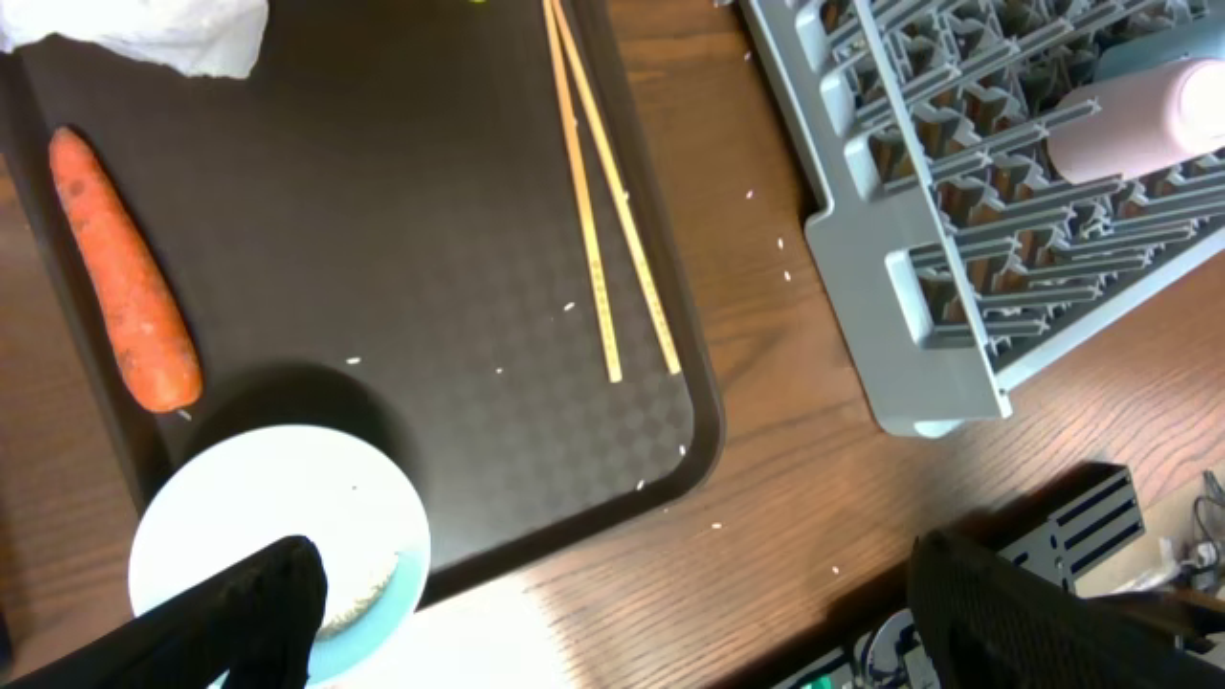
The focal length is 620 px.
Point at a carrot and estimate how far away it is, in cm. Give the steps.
Pixel: (146, 332)
Edge pixels: (78, 136), (174, 409)
Apparent size = sqrt((174 - 78)^2 + (409 - 136)^2) = 289 px
True size ≈ 13.3 cm
Distance = focal length * true size / apparent size = 620 * 13.3 / 289 = 28.5 cm
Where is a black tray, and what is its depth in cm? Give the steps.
Pixel: (341, 184)
Edge pixels: (86, 365), (660, 198)
Apparent size = sqrt((660 - 86)^2 + (365 - 198)^2) = 598 px
True size ≈ 30.8 cm
Distance = focal length * true size / apparent size = 620 * 30.8 / 598 = 31.9 cm
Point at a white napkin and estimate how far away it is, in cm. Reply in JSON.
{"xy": [198, 37], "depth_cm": 29.7}
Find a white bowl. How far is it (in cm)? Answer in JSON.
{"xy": [295, 479], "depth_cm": 30.5}
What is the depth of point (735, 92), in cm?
41.2
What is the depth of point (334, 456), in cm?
29.9
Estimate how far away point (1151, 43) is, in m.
0.482
